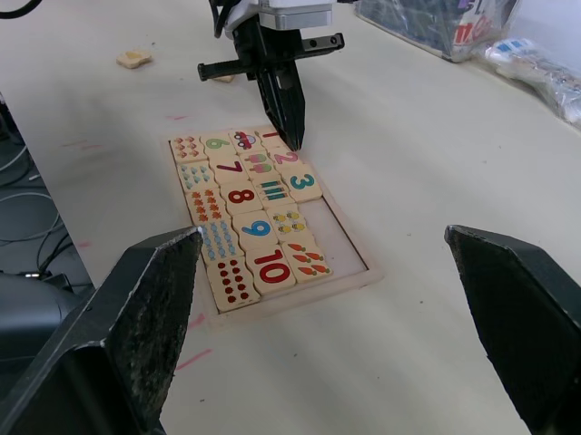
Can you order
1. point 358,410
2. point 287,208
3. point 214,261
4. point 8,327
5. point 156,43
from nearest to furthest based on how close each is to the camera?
point 358,410
point 214,261
point 287,208
point 8,327
point 156,43

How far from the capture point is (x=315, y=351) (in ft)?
0.71

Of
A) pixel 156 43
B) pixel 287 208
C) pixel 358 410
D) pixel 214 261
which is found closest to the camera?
pixel 358 410

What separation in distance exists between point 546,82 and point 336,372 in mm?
528

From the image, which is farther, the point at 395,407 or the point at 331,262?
the point at 331,262

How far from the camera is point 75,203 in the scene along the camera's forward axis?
0.881ft

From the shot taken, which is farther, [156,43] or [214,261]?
[156,43]

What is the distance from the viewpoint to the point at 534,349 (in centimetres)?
6.7

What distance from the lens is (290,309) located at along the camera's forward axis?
9.11 inches

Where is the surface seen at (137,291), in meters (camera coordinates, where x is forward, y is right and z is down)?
(0.064, -0.028, 0.014)

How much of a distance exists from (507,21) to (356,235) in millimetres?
508

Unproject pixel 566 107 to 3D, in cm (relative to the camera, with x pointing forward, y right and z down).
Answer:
(47.7, 38.0, -14.9)

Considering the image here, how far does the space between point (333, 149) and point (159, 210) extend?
0.585 ft

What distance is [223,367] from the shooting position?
202 millimetres

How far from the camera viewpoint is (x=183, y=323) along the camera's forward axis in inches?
3.42

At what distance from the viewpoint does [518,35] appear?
569 millimetres

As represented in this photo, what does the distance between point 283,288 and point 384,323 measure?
0.07 m

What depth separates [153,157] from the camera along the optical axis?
316 millimetres

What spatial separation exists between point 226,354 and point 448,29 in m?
0.58

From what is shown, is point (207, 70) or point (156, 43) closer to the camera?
point (207, 70)

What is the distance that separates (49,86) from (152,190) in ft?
0.66

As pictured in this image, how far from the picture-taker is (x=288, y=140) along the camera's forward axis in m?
0.32

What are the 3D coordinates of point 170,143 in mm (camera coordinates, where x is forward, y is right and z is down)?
(331, -112, -68)
